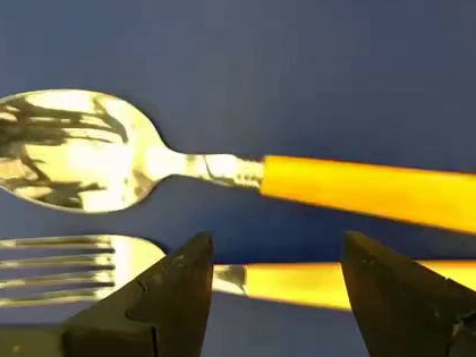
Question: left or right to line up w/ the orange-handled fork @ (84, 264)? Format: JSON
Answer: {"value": "left"}

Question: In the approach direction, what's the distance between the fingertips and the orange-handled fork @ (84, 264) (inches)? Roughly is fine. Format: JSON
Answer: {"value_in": 1}

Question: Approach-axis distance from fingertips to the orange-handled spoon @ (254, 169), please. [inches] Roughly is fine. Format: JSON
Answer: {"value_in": 1}

